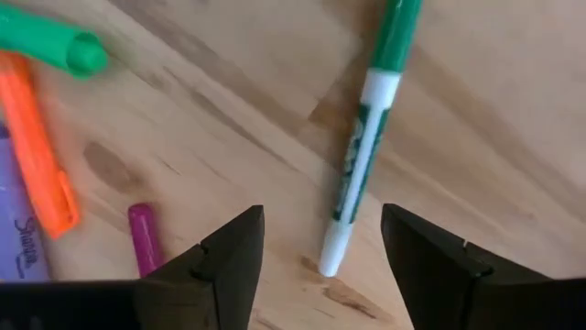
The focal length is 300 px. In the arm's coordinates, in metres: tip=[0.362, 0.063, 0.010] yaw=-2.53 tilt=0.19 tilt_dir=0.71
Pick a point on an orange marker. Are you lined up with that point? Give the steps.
Orange marker: at (41, 157)
Going straight down, the gripper lands at: (331, 193)
Offset right in the picture ≈ -0.128 m
Offset up in the picture ≈ 0.013 m
Picture right, in the arm's axes = (cos(yaw), sin(yaw)) = (cos(-2.53), sin(-2.53)) = (-0.819, -0.574)
Picture up, in the arm's axes = (-sin(yaw), cos(yaw)) = (0.574, -0.819)
Move = offset right * picture right + offset up * picture up = -0.128 * (-0.819, -0.574) + 0.013 * (0.574, -0.819) = (0.112, 0.063) m
Target = tip + move = (0.362, 0.063) + (0.112, 0.063) = (0.474, 0.126) m
Length of the move = sqrt(0.112^2 + 0.063^2) = 0.129 m
Lined up (within 0.02 m)? 0.129 >= 0.02, so no
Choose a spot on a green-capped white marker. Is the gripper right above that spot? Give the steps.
Green-capped white marker: at (361, 157)
Going straight down, the gripper lands at: (331, 193)
Offset right in the picture ≈ 0.010 m
Offset up in the picture ≈ 0.020 m
Picture right, in the arm's axes = (cos(yaw), sin(yaw)) = (cos(-2.53), sin(-2.53)) = (-0.819, -0.574)
Picture up, in the arm's axes = (-sin(yaw), cos(yaw)) = (0.574, -0.819)
Move = offset right * picture right + offset up * picture up = 0.010 * (-0.819, -0.574) + 0.020 * (0.574, -0.819) = (0.003, -0.022) m
Target = tip + move = (0.362, 0.063) + (0.003, -0.022) = (0.365, 0.041) m
Length of the move = sqrt(0.003^2 + (-0.022)^2) = 0.022 m
Lined up (within 0.02 m)? 0.022 >= 0.02, so no
